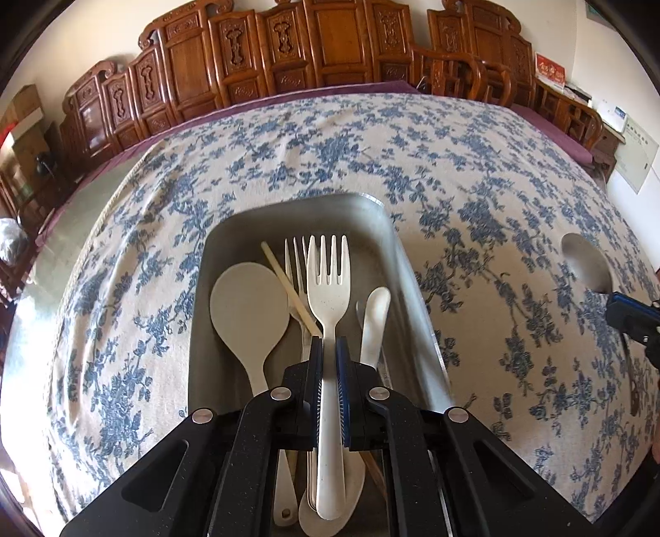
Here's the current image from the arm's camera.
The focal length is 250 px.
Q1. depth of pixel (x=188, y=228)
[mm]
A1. 250

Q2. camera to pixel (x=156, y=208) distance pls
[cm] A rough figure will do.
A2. 28

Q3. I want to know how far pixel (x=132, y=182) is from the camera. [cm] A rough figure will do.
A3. 35

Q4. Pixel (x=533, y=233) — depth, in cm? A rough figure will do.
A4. 21

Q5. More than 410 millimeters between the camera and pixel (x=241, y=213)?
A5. no

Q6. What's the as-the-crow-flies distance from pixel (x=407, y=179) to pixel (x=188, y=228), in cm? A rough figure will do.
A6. 25

